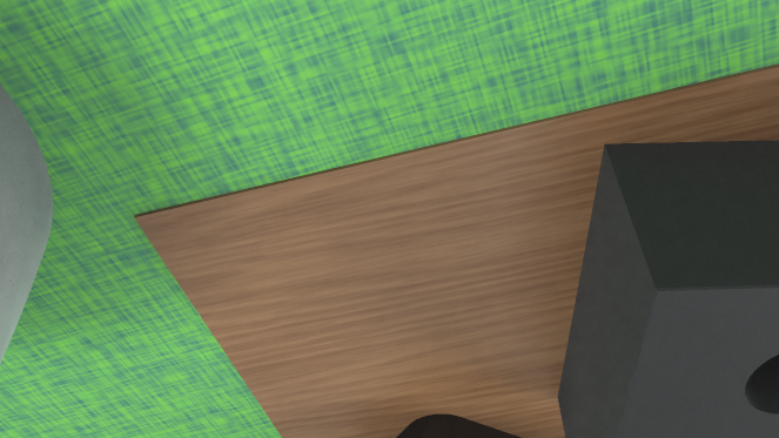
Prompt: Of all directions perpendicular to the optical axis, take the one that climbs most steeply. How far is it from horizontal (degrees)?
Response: 41

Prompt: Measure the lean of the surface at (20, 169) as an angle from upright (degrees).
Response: 3

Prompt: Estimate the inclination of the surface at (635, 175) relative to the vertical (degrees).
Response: 0

